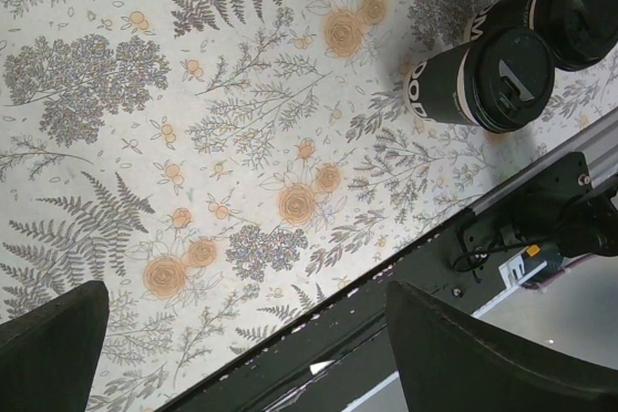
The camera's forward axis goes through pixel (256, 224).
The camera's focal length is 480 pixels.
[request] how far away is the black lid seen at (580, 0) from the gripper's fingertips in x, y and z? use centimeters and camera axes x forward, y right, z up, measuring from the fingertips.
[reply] (25.2, 27.9, 20.9)
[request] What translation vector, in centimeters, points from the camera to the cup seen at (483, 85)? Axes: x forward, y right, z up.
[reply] (38.4, 18.4, 11.2)
